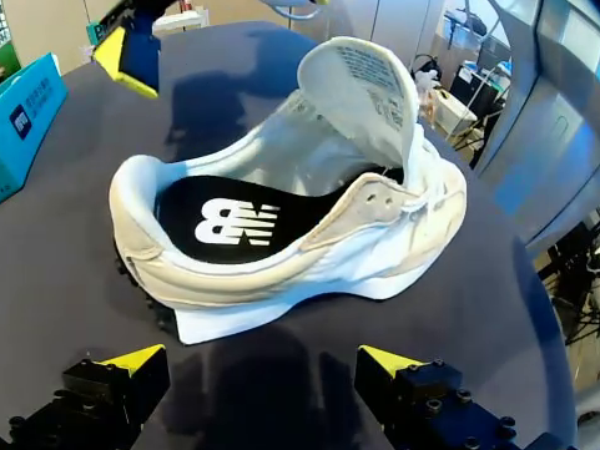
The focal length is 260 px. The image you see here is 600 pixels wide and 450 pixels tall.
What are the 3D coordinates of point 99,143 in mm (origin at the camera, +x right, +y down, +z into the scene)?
(-276, -125, 281)

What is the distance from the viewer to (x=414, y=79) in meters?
1.98

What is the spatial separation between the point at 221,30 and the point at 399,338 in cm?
89.9

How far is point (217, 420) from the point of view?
13.4cm

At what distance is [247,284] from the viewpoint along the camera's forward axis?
0.374ft

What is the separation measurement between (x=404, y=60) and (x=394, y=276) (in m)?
2.84

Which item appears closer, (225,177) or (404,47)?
(225,177)

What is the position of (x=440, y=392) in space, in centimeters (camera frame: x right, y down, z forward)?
(4.3, 4.6, 5.7)

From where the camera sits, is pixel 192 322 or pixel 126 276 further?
pixel 126 276

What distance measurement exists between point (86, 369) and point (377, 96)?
0.16m

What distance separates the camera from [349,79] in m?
0.12

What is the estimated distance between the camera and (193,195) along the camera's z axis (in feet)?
0.46

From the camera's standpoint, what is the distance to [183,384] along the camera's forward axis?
145mm

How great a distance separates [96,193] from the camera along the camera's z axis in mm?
231

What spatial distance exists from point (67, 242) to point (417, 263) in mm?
325

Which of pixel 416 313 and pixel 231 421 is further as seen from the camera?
pixel 416 313

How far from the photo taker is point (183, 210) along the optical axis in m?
0.13
